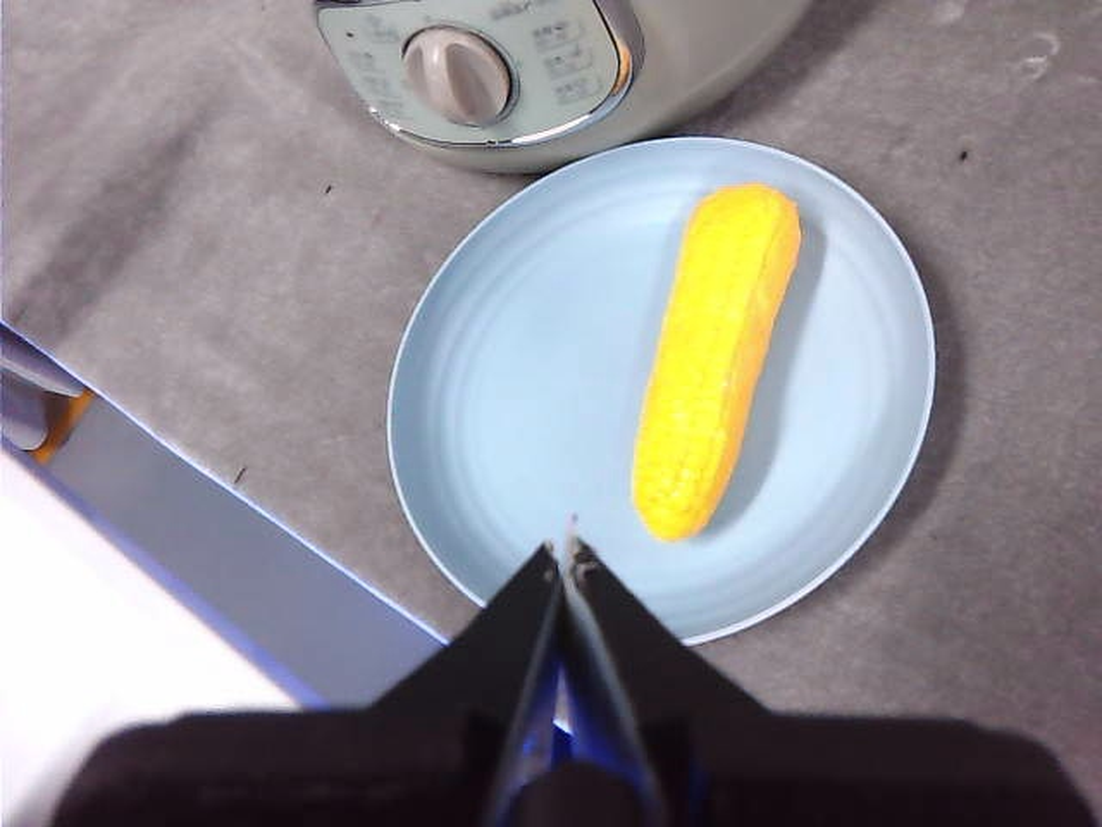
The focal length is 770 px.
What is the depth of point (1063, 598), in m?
0.230
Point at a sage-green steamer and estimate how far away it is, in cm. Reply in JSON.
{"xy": [689, 43], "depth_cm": 28.7}
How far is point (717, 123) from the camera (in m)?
0.342
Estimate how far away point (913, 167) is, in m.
0.301
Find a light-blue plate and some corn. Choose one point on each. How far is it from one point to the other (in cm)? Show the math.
Light-blue plate: at (498, 381), depth: about 32.3 cm
Corn: at (717, 355), depth: about 25.5 cm
Offset in the image plane: about 7.8 cm
Depth offset = 32.3 - 25.5 = 6.8 cm
Straight-line distance = sqrt(offset in the image plane^2 + depth offset^2) = sqrt(7.8^2 + 6.8^2) = 10.3 cm
